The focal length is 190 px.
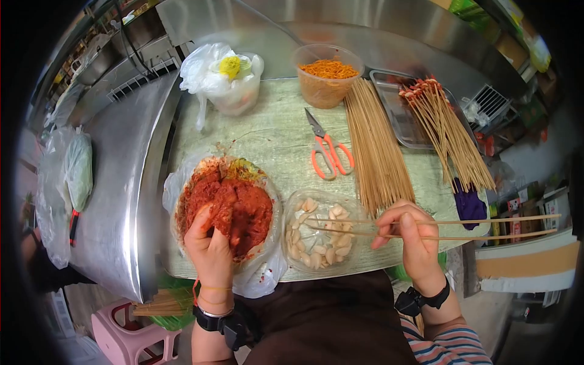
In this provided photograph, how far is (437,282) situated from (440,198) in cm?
29.7

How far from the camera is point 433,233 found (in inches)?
6.87

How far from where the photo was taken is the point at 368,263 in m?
0.355

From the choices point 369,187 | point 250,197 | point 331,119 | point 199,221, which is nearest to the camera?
point 199,221

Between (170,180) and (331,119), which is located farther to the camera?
(331,119)

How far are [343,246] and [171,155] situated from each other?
483 mm

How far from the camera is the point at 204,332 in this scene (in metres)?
0.205

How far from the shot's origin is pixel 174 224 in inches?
11.84

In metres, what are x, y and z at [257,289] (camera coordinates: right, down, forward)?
(-0.083, 0.183, 0.315)

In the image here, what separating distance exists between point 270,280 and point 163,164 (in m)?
0.367

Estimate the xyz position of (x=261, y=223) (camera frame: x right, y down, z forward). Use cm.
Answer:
(-6.6, 5.1, 30.9)

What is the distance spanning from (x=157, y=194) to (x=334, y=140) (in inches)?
17.00

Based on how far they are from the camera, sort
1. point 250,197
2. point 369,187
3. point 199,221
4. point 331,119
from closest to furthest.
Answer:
point 199,221 → point 250,197 → point 369,187 → point 331,119

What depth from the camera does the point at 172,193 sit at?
0.345 m

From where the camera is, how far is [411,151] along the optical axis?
0.436m

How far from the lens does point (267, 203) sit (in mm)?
312

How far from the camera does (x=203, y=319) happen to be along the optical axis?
0.677 ft

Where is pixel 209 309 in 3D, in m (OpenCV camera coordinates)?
(-0.132, 0.167, 0.207)

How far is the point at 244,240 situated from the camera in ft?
1.007

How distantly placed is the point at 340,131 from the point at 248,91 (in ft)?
0.802

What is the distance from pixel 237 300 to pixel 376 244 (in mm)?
372

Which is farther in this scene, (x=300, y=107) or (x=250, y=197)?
(x=300, y=107)

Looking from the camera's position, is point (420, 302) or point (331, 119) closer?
point (420, 302)
